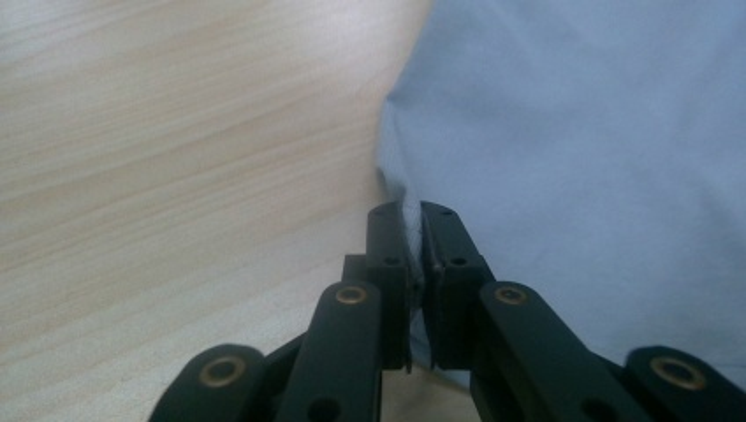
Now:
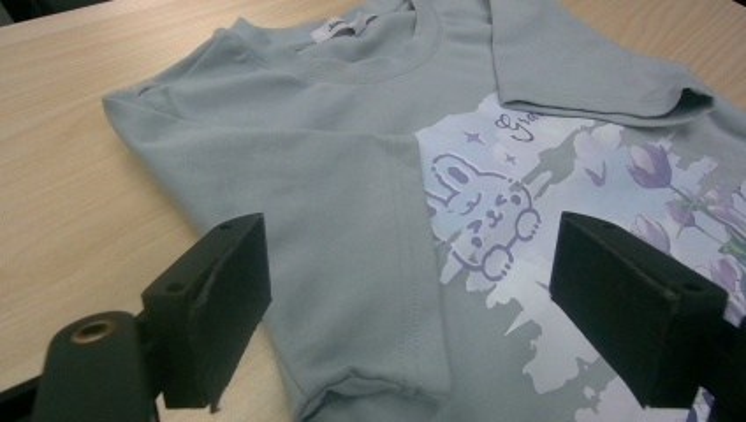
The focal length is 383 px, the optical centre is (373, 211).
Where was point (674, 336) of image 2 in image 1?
on the gripper
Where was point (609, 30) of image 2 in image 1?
out of view
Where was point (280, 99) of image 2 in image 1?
out of view
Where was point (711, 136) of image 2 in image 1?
out of view
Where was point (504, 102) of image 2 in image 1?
out of view
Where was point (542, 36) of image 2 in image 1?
out of view
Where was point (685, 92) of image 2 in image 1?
out of view
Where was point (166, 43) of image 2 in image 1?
out of view
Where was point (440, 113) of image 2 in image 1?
out of view
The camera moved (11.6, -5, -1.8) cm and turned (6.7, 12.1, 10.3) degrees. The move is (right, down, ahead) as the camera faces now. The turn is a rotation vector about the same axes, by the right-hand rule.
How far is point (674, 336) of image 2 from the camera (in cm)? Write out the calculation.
Same point in image 1: it moves with the camera, so can't triangulate
Depth ≈ 6.5 cm
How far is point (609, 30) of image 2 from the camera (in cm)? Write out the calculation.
Same point in image 1: out of view, so can't triangulate
Depth ≈ 33.0 cm
